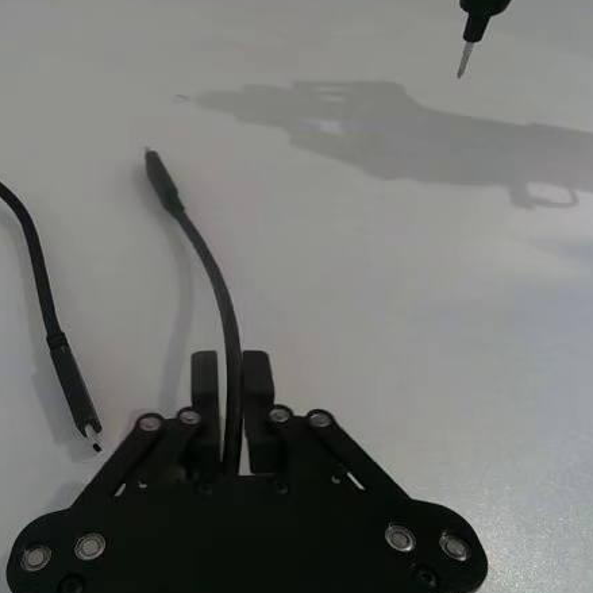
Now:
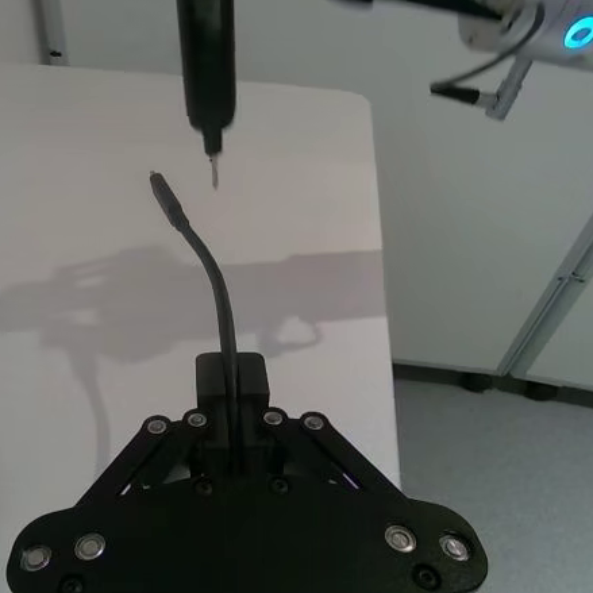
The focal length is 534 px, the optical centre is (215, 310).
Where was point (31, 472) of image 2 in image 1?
[235, 255]
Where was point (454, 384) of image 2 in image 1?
hidden
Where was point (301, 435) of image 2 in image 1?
on the gripper
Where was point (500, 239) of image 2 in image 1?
out of view
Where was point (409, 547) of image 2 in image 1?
on the gripper
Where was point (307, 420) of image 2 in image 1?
on the gripper
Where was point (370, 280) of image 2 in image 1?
out of view
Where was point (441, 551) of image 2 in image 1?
on the gripper
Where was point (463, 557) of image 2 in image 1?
on the gripper
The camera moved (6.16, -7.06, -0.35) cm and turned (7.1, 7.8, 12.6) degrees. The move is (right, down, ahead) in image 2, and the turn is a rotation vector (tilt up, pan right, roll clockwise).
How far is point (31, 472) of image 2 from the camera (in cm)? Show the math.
In image 1: (235, 255)
Lens distortion: small
With the camera's turn undone = (235, 255) rotated by (-7.1, -7.8, -12.6) degrees = (157, 326)
Disparity in y = 326 - 472 = -146 px
Pixels from centre = 326 - 310 = 16 px
Depth = (focal length * move down - pixels from centre * move ahead) / disparity = (534 * (-7.06) - 16 * (-0.35)) / (-146) = (-3770.04 - (-5.6)) / (-146) = -3764.44 / (-146) = 25.8 cm
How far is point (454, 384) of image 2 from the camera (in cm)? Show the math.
In image 1: hidden, so can't triangulate
Depth by eye ~ 115.0 cm
